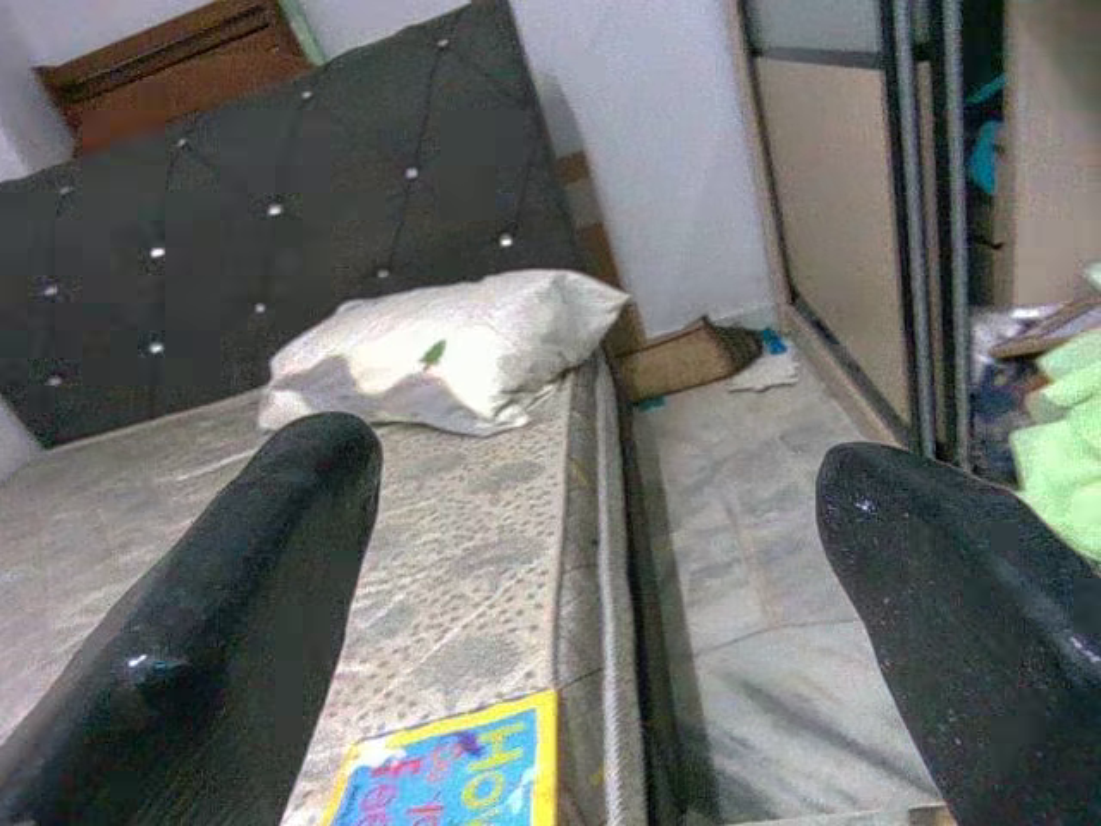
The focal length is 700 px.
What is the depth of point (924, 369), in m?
1.011
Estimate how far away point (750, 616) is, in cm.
110.9
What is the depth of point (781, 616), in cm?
108.9
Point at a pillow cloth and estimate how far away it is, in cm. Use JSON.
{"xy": [460, 357], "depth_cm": 103.0}
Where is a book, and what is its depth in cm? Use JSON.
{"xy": [479, 766], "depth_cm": 53.2}
